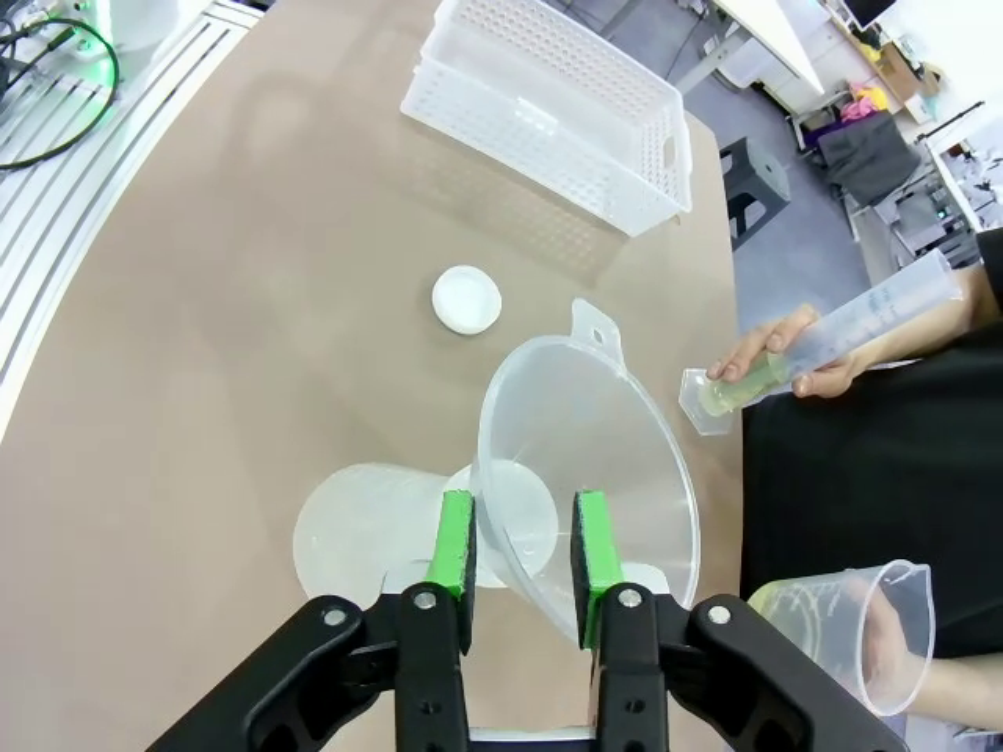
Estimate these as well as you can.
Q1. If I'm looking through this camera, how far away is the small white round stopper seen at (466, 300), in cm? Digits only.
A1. 42.5

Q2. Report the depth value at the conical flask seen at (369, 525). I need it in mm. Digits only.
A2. 339

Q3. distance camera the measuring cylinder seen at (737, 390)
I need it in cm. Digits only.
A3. 47.8

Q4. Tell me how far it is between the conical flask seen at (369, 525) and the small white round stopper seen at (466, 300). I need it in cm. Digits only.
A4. 18.2

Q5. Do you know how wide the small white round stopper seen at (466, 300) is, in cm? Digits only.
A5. 5.3

